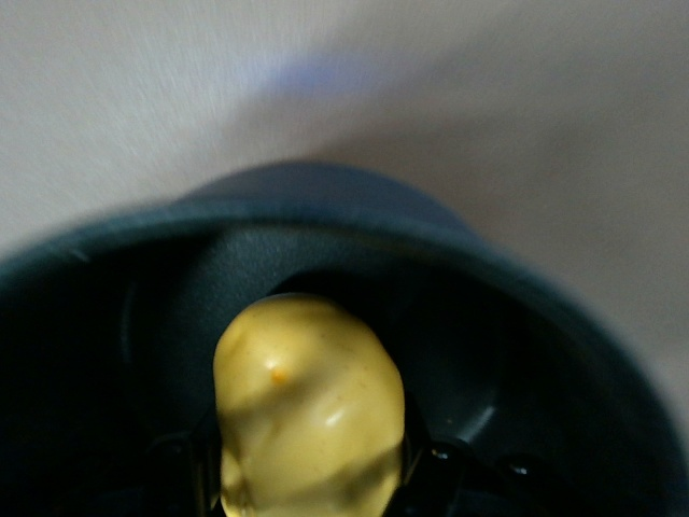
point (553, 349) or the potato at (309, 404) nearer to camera The potato at (309, 404).
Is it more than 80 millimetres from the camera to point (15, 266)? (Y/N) Y.
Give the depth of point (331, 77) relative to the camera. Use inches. 5.1 inches.
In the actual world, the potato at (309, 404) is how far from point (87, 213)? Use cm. 10.8 centimetres.
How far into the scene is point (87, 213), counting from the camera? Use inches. 5.8 inches.
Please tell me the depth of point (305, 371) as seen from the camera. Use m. 0.105 metres.
